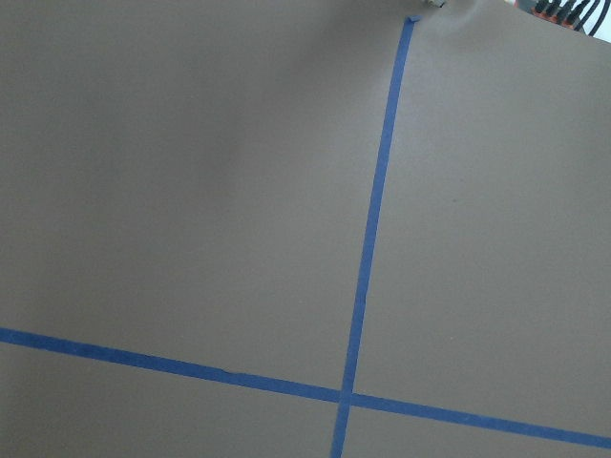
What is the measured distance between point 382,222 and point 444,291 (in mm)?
82

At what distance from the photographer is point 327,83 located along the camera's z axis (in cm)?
40.0

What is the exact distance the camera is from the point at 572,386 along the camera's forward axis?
1.316 ft

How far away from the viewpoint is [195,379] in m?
0.341

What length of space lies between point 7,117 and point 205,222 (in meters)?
0.173

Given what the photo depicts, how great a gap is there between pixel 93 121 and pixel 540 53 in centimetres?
43.1

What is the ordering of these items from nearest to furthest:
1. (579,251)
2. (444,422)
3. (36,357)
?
(36,357)
(444,422)
(579,251)

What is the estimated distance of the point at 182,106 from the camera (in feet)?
1.221

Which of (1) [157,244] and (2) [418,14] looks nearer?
(1) [157,244]

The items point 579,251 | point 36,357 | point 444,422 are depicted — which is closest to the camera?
point 36,357

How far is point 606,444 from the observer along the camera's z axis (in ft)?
1.309

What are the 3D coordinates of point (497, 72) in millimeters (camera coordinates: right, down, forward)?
(189, -158, 437)

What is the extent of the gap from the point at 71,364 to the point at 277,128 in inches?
9.70

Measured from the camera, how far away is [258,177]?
37.5 centimetres

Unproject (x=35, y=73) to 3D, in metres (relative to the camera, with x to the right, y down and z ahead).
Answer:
(-0.216, -0.126, 0.354)

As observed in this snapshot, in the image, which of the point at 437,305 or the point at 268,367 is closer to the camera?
the point at 268,367

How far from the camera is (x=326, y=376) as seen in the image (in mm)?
361

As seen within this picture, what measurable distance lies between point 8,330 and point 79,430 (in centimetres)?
9.0

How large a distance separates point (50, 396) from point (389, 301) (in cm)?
27.1

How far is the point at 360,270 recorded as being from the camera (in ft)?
1.246

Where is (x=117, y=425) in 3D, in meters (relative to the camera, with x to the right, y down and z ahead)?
(-0.138, 0.142, 0.326)

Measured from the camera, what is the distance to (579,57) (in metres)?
0.460

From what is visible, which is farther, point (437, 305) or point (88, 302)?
point (437, 305)
